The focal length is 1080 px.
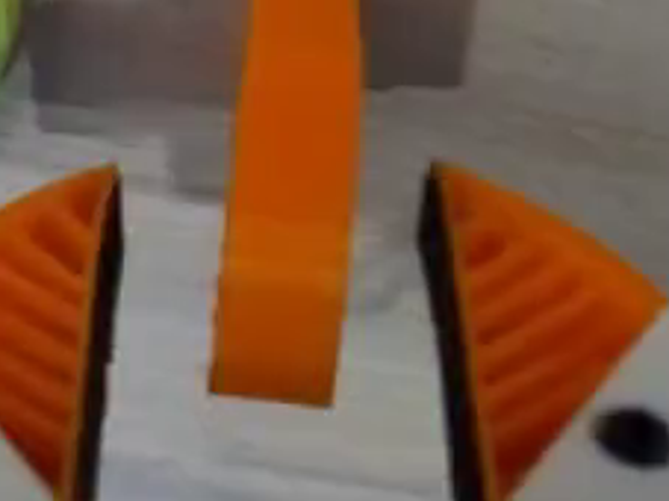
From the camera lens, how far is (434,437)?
0.307 metres

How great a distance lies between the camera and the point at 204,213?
255 millimetres

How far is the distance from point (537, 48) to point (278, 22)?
7.3cm

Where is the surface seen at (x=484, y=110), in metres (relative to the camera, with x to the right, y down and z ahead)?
(0.033, -0.031, 0.239)

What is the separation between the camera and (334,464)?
31.3 cm

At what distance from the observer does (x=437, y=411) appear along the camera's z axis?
30.0 cm

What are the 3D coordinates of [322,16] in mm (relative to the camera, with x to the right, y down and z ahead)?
(-2, -40, 181)

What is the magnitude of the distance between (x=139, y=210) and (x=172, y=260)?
17 millimetres

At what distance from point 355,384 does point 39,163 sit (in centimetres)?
10.4

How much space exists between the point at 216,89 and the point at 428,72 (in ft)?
0.151

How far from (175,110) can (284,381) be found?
0.090 meters

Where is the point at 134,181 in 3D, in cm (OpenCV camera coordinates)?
(-4.7, -1.6, 24.8)

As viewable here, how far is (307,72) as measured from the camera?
17.1cm

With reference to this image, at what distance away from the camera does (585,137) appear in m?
0.244

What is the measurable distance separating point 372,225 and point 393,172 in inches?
0.64

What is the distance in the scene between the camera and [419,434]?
1.003 ft

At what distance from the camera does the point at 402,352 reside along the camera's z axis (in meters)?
0.285

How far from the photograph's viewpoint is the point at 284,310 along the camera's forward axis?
0.163 metres
